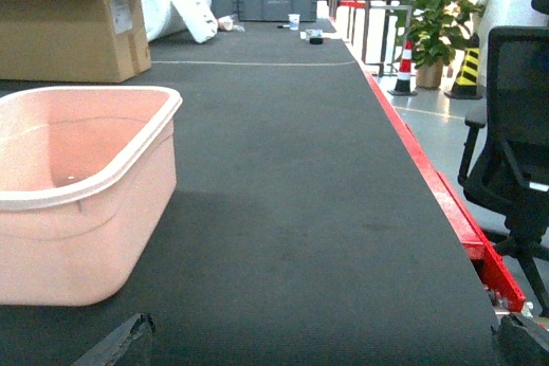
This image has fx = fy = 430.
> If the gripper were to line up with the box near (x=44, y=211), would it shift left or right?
Left.
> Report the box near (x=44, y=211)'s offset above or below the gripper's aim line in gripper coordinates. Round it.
Down by 9 centimeters.
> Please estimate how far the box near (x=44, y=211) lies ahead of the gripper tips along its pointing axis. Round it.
Roughly 23 centimeters.
